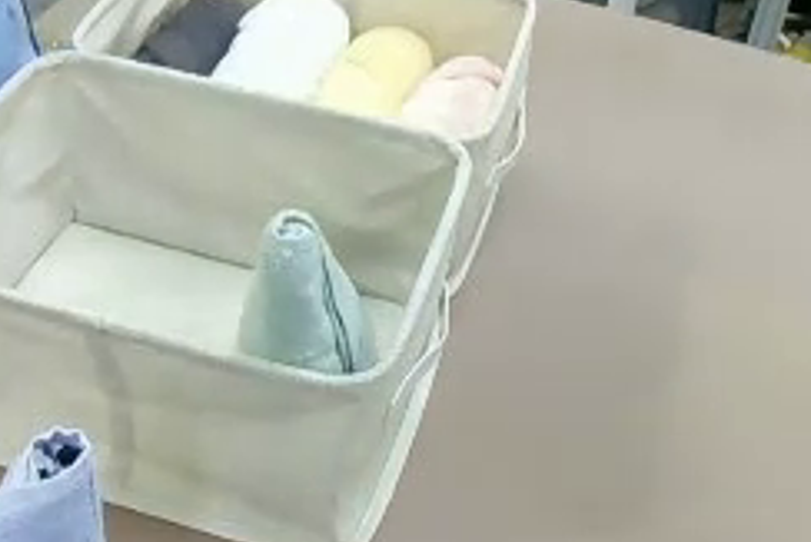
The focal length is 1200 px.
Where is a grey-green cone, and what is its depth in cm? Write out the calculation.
Pixel: (307, 297)
Endpoints: (309, 217), (309, 370)
Span in the image = 370 - 217 = 153 px
Physical span ≈ 7.3 cm
Depth = focal length × physical span / span in the image = 1200 × 7.3 / 153 = 57.3 cm
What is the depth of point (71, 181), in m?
0.780
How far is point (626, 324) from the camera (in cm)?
80.7
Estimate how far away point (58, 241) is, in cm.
78.6
